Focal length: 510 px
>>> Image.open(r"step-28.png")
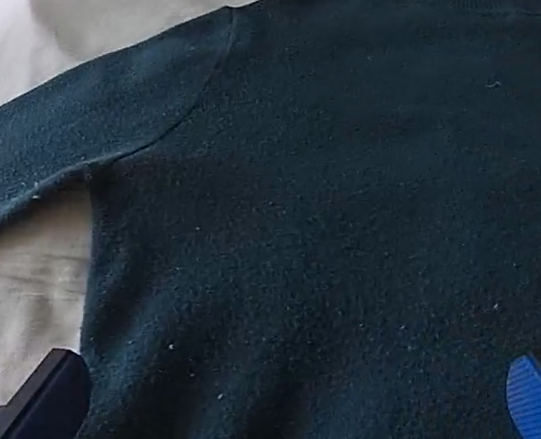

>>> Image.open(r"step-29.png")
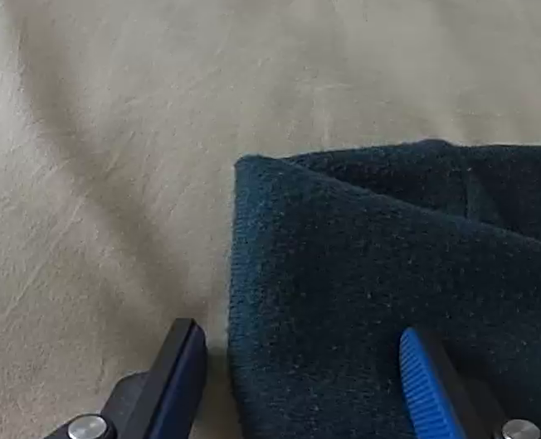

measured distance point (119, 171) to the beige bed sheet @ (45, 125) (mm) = 36
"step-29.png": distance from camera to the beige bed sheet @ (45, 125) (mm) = 162
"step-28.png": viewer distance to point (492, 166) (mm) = 223
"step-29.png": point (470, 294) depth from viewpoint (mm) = 123
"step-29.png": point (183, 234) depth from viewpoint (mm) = 142
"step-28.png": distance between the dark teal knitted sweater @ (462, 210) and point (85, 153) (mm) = 205
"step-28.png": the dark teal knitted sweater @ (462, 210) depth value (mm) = 212
